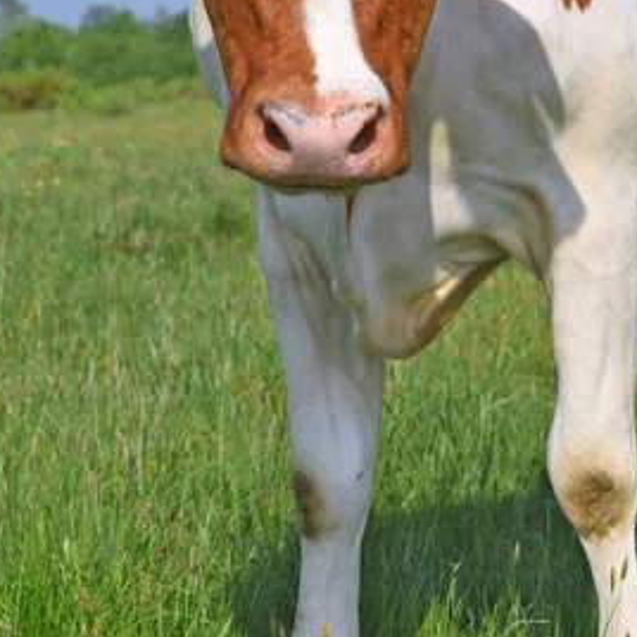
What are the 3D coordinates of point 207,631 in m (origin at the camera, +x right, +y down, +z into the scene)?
(-0.23, 0.67, 4.06)

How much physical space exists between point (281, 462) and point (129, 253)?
3.96 meters

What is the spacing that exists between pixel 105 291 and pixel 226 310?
82 centimetres

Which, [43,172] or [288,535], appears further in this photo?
[43,172]

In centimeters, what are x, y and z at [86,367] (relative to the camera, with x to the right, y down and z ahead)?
(-78, 16, 636)

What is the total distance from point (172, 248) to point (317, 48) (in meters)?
6.20

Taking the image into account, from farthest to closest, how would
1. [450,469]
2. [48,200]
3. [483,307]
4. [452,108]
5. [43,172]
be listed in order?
[43,172] → [48,200] → [483,307] → [450,469] → [452,108]

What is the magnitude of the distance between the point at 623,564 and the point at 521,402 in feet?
6.86

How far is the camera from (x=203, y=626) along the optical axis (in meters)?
4.08

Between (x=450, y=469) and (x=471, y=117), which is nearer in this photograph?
(x=471, y=117)

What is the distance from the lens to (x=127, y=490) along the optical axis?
4692 mm

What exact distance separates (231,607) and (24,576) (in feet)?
1.61

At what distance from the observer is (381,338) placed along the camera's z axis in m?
3.96

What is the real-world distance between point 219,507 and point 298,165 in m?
1.94

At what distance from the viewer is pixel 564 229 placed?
12.5 feet

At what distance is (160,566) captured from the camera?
428 cm

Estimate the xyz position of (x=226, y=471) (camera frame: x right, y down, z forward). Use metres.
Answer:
(-0.24, 0.40, 4.96)

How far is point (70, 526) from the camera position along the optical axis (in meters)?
4.27

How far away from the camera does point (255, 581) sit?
14.6 ft

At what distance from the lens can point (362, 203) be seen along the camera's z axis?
12.4 feet

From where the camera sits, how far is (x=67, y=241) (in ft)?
30.0

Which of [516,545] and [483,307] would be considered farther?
[483,307]

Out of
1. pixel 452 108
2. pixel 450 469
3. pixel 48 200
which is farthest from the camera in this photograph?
pixel 48 200
